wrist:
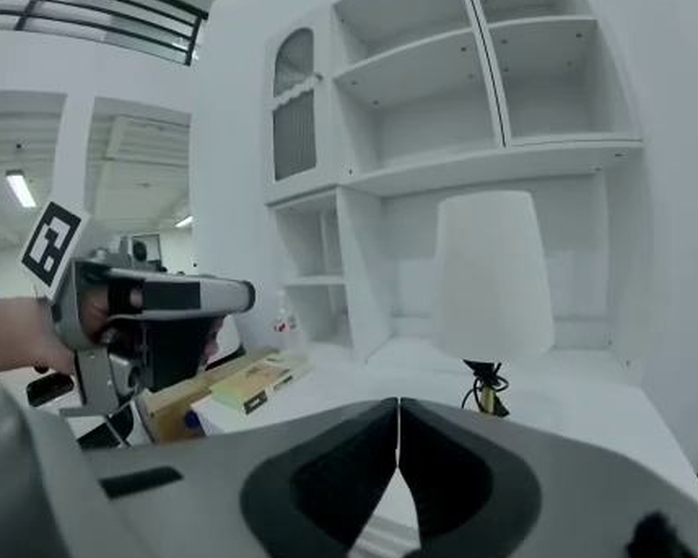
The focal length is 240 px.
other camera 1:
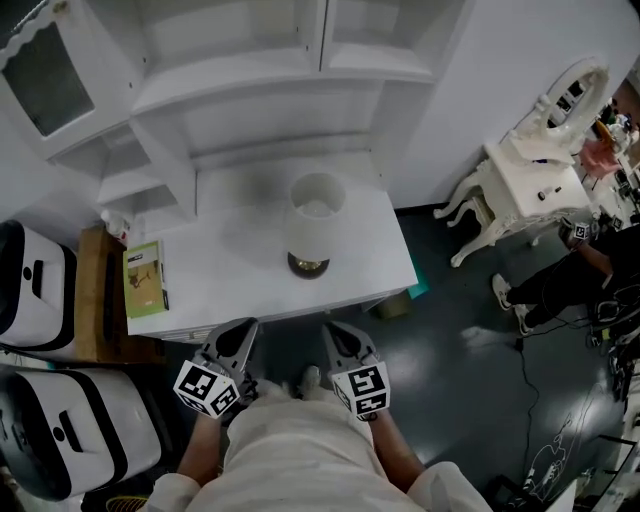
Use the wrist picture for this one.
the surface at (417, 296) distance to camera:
81.1 cm
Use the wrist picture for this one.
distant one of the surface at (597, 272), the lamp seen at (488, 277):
The surface at (597, 272)
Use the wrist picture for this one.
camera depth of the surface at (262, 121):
76.7 cm
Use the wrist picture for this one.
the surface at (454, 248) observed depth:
24.2 cm
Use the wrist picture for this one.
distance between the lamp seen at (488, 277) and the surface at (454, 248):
4.8 cm
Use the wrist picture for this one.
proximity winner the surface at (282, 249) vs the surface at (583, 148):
The surface at (583, 148)
